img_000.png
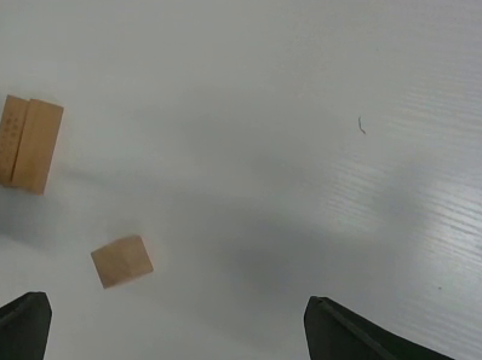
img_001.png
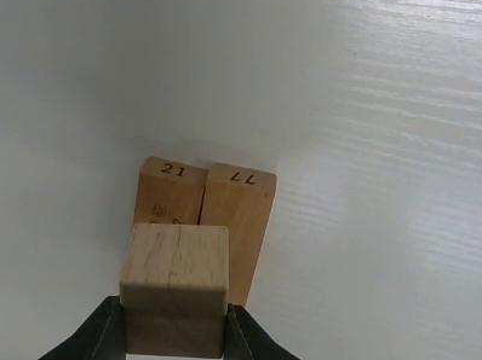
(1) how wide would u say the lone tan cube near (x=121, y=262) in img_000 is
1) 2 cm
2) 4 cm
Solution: 2
